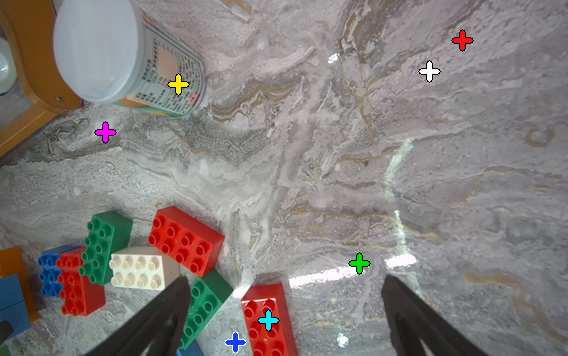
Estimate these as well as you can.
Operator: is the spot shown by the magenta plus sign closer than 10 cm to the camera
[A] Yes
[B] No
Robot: [B]
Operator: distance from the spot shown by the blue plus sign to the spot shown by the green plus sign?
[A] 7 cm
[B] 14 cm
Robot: [B]
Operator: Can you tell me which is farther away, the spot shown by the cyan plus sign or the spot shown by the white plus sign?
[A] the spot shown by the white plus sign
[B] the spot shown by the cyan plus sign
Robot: [B]
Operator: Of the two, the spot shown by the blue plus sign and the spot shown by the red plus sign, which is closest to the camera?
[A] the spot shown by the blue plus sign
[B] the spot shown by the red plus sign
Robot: [B]
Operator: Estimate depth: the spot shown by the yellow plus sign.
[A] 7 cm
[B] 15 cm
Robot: [B]
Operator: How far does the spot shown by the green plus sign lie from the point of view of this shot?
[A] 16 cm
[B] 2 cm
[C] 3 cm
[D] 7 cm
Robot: [A]
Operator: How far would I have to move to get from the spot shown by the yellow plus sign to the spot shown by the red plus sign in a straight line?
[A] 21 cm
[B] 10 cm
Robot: [A]
